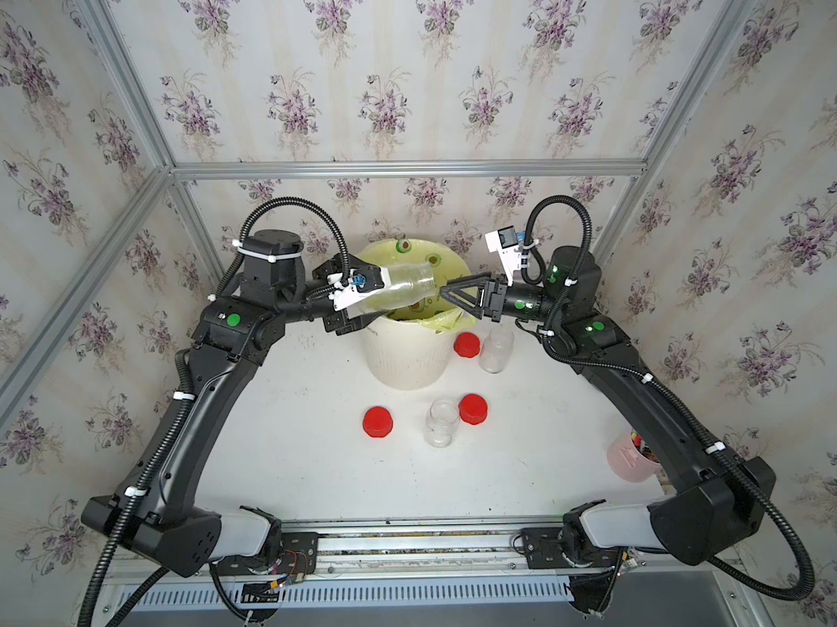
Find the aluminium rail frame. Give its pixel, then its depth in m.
(438, 559), 0.741 m
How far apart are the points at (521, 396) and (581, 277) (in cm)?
52.9
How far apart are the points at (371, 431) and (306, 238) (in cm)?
60.9
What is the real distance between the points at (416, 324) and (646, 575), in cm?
65.3
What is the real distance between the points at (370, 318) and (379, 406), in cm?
42.1
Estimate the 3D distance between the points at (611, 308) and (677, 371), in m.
0.31
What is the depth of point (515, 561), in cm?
74.2
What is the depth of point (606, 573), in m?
0.72
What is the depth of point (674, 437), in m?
0.44
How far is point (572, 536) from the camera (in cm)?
66.3
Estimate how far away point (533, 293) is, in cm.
59.7
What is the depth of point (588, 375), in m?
0.53
